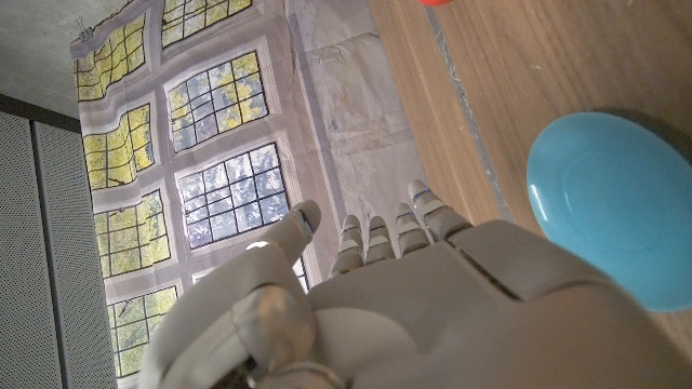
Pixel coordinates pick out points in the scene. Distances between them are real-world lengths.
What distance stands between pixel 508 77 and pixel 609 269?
0.13m

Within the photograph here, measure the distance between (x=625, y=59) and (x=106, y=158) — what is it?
1008 millimetres

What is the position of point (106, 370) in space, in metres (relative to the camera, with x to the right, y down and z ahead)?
(-1.009, 0.671, 1.038)

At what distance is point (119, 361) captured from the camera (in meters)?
0.60

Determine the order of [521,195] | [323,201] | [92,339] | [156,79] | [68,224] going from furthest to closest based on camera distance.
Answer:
1. [68,224]
2. [92,339]
3. [156,79]
4. [323,201]
5. [521,195]

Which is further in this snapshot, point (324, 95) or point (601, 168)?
point (324, 95)

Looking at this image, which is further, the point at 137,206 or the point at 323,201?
the point at 137,206

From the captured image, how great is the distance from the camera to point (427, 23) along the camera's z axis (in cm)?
28.9

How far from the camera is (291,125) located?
0.56m

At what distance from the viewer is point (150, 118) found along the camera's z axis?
650 mm

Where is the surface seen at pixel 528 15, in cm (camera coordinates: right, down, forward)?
(11.5, -10.5, 14.8)

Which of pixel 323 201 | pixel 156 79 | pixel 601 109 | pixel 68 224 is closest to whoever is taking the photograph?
pixel 601 109

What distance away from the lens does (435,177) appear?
44.5cm

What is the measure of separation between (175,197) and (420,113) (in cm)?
59.7

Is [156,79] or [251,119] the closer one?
[251,119]

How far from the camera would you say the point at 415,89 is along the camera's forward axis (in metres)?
0.40

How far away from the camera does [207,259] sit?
0.56m

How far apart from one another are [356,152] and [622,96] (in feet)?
1.42

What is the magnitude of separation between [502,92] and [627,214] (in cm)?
11.2

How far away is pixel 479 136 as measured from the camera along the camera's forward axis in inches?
9.80

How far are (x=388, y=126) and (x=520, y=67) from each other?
369 millimetres

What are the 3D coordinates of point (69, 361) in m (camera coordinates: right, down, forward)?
(-1.091, 0.595, 0.970)

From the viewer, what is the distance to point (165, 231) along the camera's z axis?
607 millimetres
